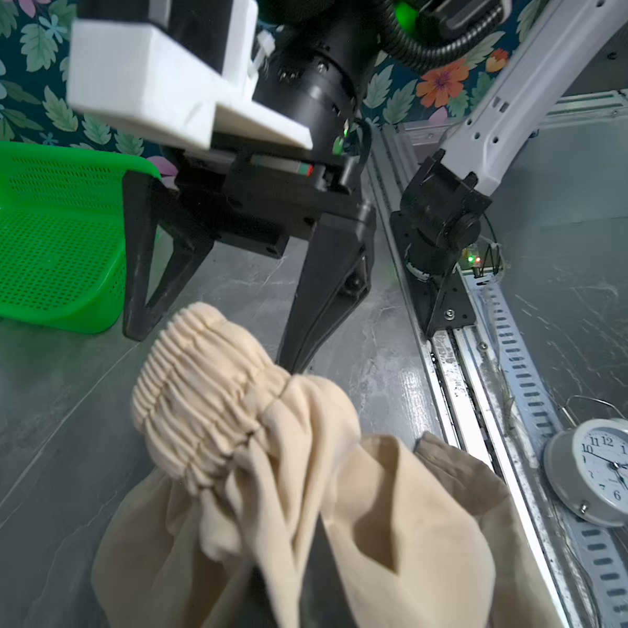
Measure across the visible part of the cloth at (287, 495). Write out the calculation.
Actual span: about 9.7 cm
Edge pixels: (157, 465), (487, 542)
Apparent span = sqrt((487 - 157)^2 + (542 - 465)^2) = 339 px
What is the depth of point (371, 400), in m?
0.420
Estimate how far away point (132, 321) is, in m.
0.183
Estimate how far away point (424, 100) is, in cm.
64.9
